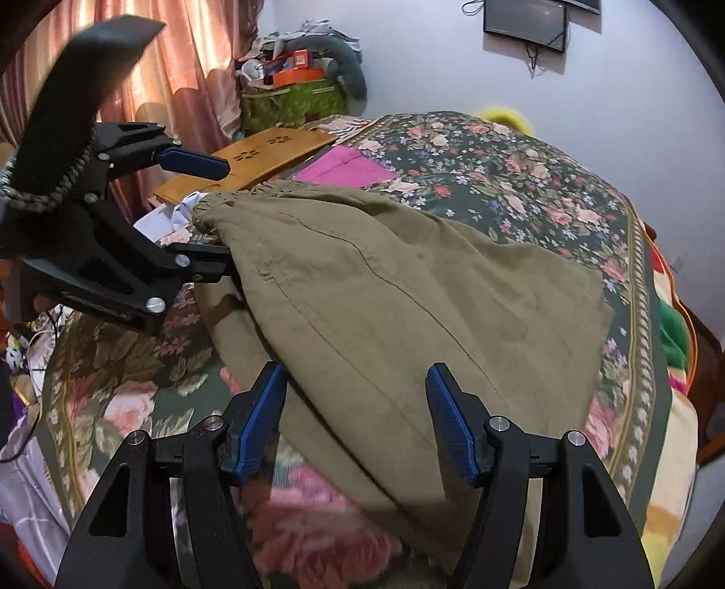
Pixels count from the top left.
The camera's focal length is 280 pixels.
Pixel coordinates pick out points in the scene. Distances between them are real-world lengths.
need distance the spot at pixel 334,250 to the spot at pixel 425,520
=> Approximately 14.7 cm.
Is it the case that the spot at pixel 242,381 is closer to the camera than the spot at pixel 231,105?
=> Yes.
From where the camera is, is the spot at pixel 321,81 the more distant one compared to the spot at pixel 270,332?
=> Yes.
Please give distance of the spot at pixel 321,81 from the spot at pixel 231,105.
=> Approximately 62.8 cm.
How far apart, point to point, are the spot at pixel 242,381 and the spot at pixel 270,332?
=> Approximately 2.8 cm.
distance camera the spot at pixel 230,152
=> Approximately 73.5 cm.
